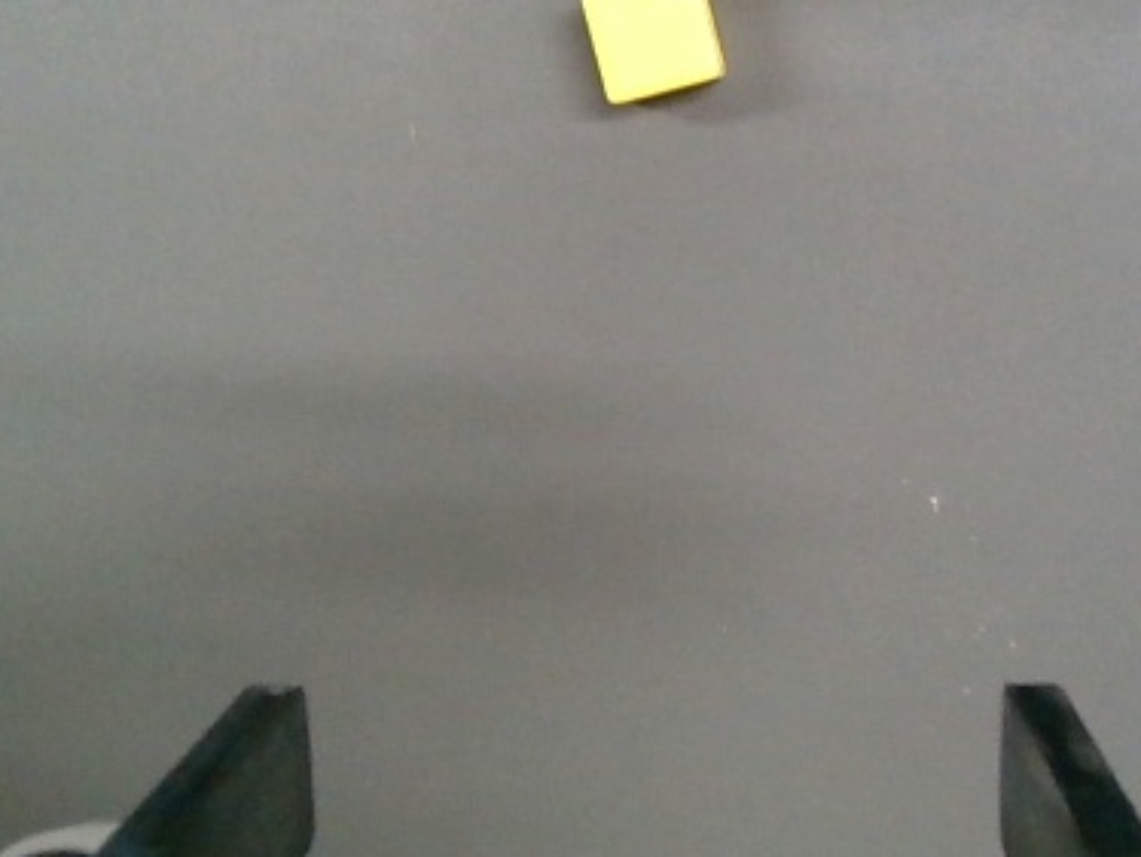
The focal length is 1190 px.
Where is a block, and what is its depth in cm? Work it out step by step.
Position in the image: (651, 35)
Edge pixels: (591, 50), (718, 19)
Size in pixels = √((718 − 591)² + (50 − 19)²) = 131 px
True size ≈ 5.6 cm
Depth = focal length × true size ÷ size in pixels = 1190 × 5.6 ÷ 131 = 50.9 cm
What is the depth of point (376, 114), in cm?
56.4
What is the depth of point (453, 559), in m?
0.602
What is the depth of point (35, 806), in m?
0.642
